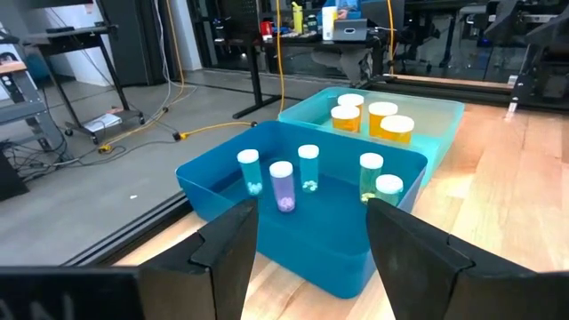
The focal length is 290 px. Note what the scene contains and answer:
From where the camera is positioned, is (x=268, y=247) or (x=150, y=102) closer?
(x=268, y=247)

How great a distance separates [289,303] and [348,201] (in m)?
0.16

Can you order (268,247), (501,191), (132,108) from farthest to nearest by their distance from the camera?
(132,108) → (501,191) → (268,247)

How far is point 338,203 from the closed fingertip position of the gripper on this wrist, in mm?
277

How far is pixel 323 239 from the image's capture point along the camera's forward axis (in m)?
0.33

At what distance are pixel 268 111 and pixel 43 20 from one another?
2.17 meters

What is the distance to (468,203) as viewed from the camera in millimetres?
356

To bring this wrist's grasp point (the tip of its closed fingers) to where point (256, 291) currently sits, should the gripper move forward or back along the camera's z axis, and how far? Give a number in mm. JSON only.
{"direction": "forward", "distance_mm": 169}

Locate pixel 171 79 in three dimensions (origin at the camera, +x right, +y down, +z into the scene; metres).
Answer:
(-1.956, -1.405, 4.821)

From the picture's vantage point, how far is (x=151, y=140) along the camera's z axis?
2.84 meters

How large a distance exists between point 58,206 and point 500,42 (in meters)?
2.55

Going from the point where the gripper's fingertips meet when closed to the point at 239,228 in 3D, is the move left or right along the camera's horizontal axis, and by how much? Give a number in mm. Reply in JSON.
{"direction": "left", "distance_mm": 23}

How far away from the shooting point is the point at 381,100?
1.786 feet

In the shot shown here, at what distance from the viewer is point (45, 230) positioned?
5.867 ft

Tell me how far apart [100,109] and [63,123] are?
43.2 centimetres

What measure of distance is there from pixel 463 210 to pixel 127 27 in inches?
200.04

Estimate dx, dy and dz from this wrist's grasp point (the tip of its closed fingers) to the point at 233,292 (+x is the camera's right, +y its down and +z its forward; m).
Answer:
(-0.025, 0.016, -0.032)

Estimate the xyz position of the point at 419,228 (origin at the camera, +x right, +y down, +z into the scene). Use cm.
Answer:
(3.6, 1.8, 7.8)

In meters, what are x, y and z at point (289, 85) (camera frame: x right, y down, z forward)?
(0.027, -1.068, 3.978)

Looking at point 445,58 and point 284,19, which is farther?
point 445,58

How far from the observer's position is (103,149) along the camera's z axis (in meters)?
2.72

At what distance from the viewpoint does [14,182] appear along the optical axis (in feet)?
7.21

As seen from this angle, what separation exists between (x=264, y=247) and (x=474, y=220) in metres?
0.24

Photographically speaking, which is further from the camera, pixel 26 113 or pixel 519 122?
pixel 26 113

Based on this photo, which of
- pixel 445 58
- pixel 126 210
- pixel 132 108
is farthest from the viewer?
pixel 132 108

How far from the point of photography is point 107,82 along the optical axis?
172.01 inches

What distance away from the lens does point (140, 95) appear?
4246 mm
